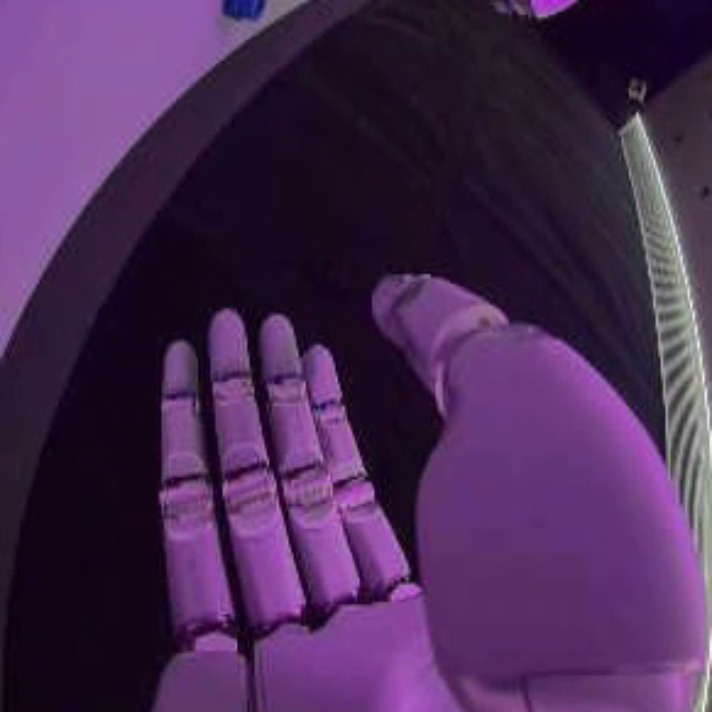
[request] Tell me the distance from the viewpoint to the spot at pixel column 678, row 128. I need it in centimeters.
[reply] 135.6 centimeters.
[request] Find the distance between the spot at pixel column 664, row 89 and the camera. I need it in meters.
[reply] 1.467 meters.
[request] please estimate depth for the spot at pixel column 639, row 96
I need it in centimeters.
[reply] 161.6 centimeters.
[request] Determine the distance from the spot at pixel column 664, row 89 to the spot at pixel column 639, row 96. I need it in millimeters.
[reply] 212 millimeters.
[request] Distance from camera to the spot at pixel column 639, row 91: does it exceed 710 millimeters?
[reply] Yes.
